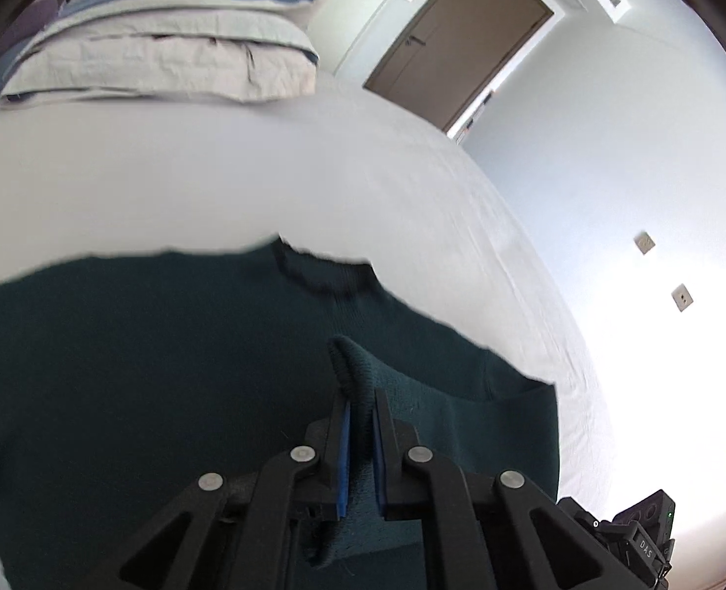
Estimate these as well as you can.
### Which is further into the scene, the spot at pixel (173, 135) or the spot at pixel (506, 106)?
spot at pixel (506, 106)

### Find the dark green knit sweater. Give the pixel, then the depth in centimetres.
(136, 370), 13.4 cm

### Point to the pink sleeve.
Pink sleeve not found.

